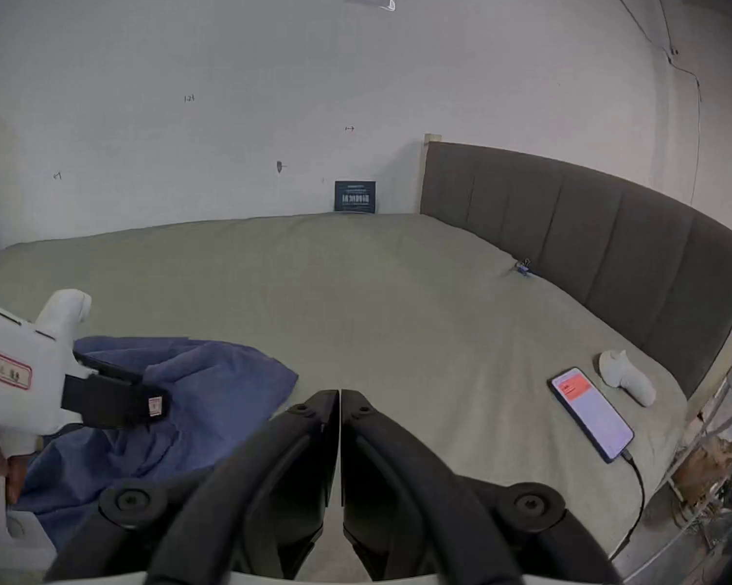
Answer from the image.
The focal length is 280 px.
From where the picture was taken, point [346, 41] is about 75 centimetres away.
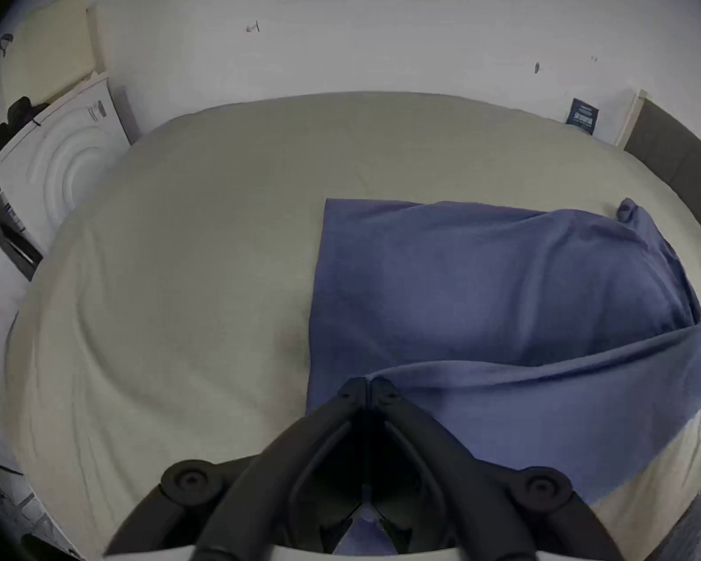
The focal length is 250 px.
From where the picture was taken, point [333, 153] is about 36 centimetres away.
